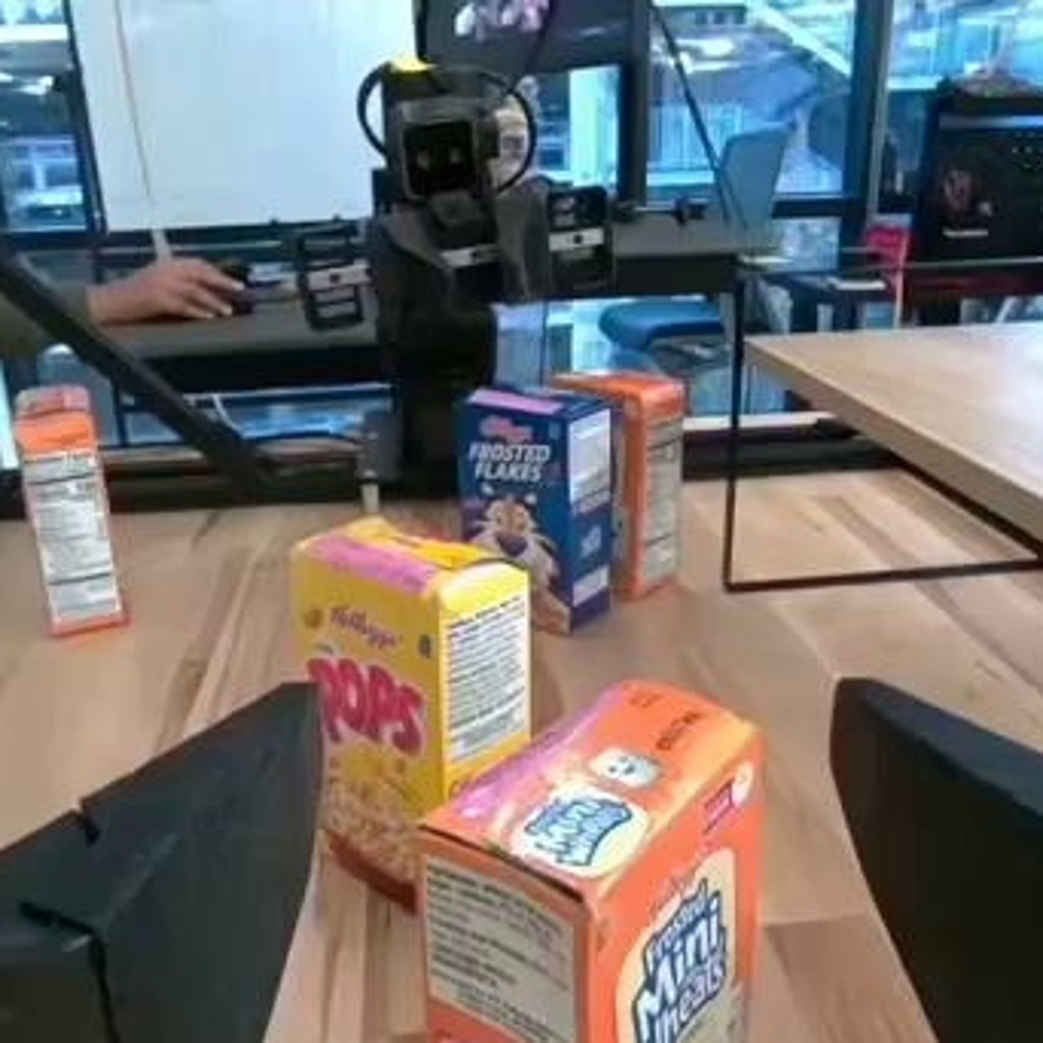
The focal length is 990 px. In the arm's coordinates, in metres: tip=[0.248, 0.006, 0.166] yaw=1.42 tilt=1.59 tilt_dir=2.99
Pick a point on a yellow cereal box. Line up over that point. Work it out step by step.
Yellow cereal box: at (410, 605)
Where the gripper would land: below the image
Gap right in the image ≈ -0.038 m
Gap up in the image ≈ 0.176 m
Image right, in the arm's axes = (cos(yaw), sin(yaw)) = (cos(1.42), sin(1.42)) = (0.150, 0.989)
Image up, in the arm's axes = (-sin(yaw), cos(yaw)) = (-0.989, 0.150)
Move = gap right × image right + gap up × image up = -0.038 × (0.150, 0.989) + 0.176 × (-0.989, 0.150) = (-0.180, -0.011) m
New position = tip + move = (0.248, 0.006) + (-0.180, -0.011) = (0.068, -0.005) m
Length of the move = √((-0.180)² + (-0.011)²) = 0.180 m
Already lined up (within 0.02 m)? 0.180 ≥ 0.02, so no
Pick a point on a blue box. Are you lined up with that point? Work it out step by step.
Blue box: at (532, 431)
Where the gripper would land: below the image
Gap right in the image ≈ 0.006 m
Gap up in the image ≈ 0.393 m
Image right, in the arm's axes = (cos(yaw), sin(yaw)) = (cos(1.42), sin(1.42)) = (0.150, 0.989)
Image up, in the arm's axes = (-sin(yaw), cos(yaw)) = (-0.989, 0.150)
Move = gap right × image right + gap up × image up = 0.006 × (0.150, 0.989) + 0.393 × (-0.989, 0.150) = (-0.388, 0.065) m
New position = tip + move = (0.248, 0.006) + (-0.388, 0.065) = (-0.140, 0.071) m
Length of the move = √((-0.388)² + 0.065²) = 0.393 m
Lined up (within 0.02 m)? 0.393 ≥ 0.02, so no
